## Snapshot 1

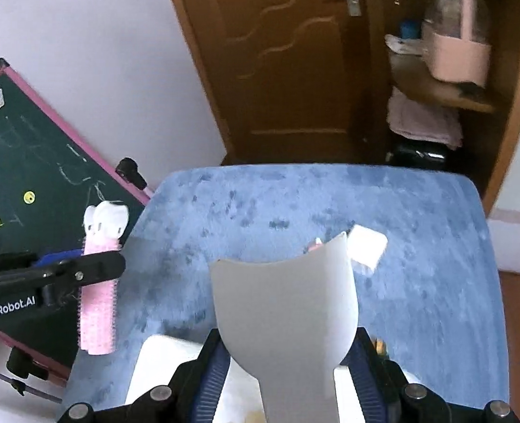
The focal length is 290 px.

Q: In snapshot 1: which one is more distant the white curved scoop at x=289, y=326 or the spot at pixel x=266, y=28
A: The spot at pixel x=266, y=28
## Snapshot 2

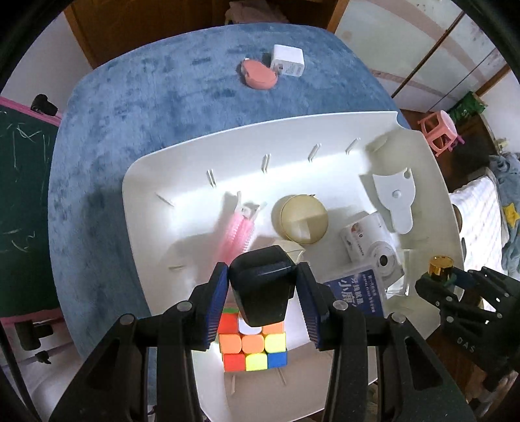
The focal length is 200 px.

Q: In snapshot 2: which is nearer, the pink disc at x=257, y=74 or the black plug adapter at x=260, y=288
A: The black plug adapter
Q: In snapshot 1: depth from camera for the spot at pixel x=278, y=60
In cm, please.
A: 122.9 cm
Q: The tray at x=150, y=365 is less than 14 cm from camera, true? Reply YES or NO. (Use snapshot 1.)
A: NO
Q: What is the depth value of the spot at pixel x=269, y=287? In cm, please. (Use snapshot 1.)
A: 9.2 cm
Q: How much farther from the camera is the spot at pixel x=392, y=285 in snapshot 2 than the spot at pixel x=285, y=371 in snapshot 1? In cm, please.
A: 12.7 cm
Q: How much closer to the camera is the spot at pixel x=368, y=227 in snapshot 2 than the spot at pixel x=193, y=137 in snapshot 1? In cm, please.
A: 122.2 cm
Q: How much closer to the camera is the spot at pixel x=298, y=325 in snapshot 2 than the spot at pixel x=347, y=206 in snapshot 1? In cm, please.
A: 27.2 cm
